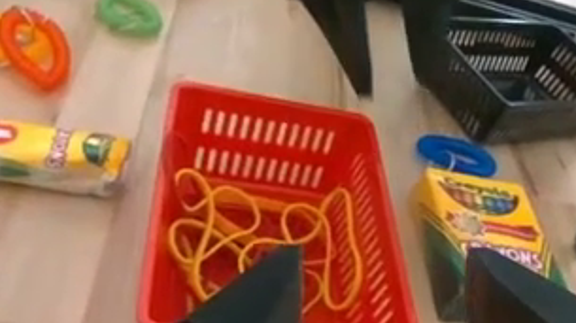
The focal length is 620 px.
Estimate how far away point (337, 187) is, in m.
0.365
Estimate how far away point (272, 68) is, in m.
0.470
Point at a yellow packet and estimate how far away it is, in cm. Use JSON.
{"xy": [44, 157], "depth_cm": 30.5}
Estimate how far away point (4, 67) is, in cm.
37.9
